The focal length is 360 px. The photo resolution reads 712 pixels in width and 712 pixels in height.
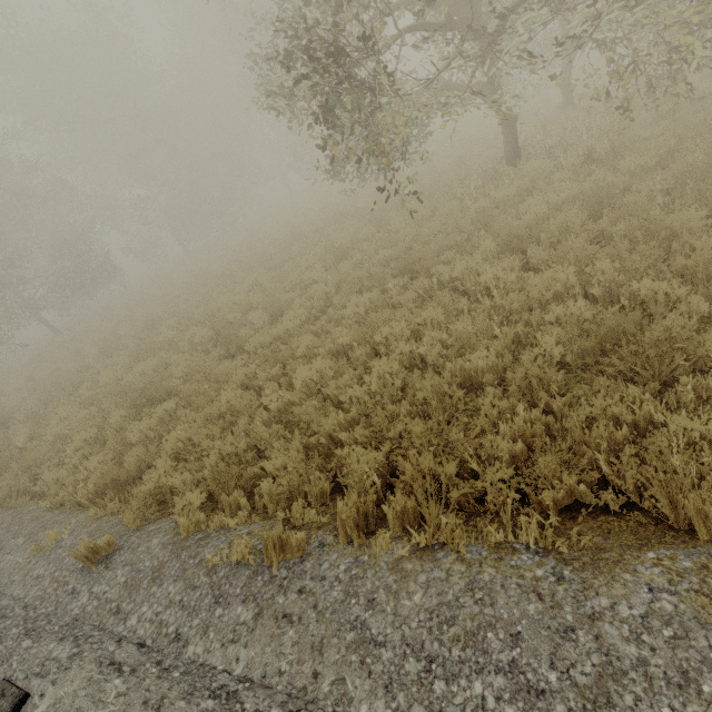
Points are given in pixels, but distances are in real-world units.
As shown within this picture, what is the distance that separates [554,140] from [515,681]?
1374 centimetres

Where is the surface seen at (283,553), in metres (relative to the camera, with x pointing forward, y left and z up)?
(3.33, 0.68, -1.85)

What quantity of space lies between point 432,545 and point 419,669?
34.5 inches

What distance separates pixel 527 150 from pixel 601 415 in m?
11.0

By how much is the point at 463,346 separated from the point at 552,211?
427 cm

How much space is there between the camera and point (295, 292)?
959cm

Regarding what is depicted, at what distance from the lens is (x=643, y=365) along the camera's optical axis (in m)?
3.57

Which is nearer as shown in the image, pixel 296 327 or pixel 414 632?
pixel 414 632

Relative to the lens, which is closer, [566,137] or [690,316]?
[690,316]

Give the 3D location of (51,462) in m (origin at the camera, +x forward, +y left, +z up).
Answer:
(8.08, 6.90, -2.41)

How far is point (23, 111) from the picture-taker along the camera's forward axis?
2636 cm

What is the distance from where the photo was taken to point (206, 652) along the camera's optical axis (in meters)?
2.89

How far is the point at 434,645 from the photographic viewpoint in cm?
229

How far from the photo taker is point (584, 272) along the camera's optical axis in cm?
545

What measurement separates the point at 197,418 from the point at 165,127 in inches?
1221

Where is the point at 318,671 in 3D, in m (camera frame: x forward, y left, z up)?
(2.46, 0.26, -2.18)

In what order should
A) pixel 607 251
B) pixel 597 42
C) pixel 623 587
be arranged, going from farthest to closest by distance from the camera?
1. pixel 597 42
2. pixel 607 251
3. pixel 623 587

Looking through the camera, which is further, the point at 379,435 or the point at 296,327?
the point at 296,327

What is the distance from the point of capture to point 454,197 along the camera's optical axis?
1131cm

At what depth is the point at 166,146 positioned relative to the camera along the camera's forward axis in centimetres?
2794

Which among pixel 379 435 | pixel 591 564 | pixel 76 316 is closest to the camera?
pixel 591 564
